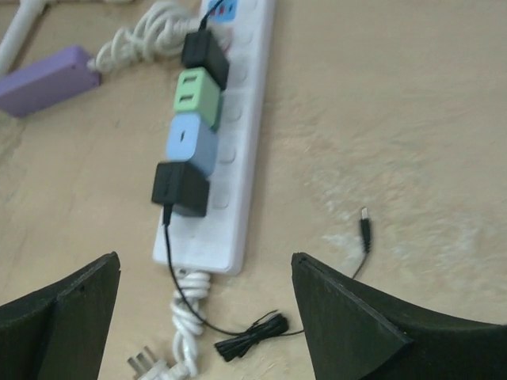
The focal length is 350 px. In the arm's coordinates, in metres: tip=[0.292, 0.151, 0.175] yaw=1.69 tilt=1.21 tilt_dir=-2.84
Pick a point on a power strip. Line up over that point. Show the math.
Power strip: at (207, 237)
Spot straight below the gripper: (288, 288)
Offset right in the picture ≈ -0.059 m
Offset up in the picture ≈ 0.041 m
Picture right, in the arm's axes = (cos(yaw), sin(yaw)) = (cos(1.69), sin(1.69)) = (-0.119, 0.993)
Picture up, in the arm's axes = (-sin(yaw), cos(yaw)) = (-0.993, -0.119)
Move = offset right × picture right + offset up × picture up = -0.059 × (-0.119, 0.993) + 0.041 × (-0.993, -0.119) = (-0.034, -0.063) m
New position = tip + move = (0.292, 0.151) + (-0.034, -0.063) = (0.258, 0.088) m
Length of the move = √((-0.034)² + (-0.063)²) = 0.072 m
Lined up already (within 0.02 m)? 0.072 ≥ 0.02, so no
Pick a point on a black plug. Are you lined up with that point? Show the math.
Black plug: at (202, 55)
Spot straight below the gripper: (288, 288)
Offset right in the picture ≈ -0.039 m
Offset up in the picture ≈ 0.186 m
Picture right, in the arm's axes = (cos(yaw), sin(yaw)) = (cos(1.69), sin(1.69)) = (-0.119, 0.993)
Picture up, in the arm's axes = (-sin(yaw), cos(yaw)) = (-0.993, -0.119)
Move = offset right × picture right + offset up × picture up = -0.039 × (-0.119, 0.993) + 0.186 × (-0.993, -0.119) = (-0.180, -0.061) m
New position = tip + move = (0.292, 0.151) + (-0.180, -0.061) = (0.112, 0.090) m
Length of the move = √((-0.180)² + (-0.061)²) = 0.190 m
Lined up (within 0.02 m)? 0.190 ≥ 0.02, so no
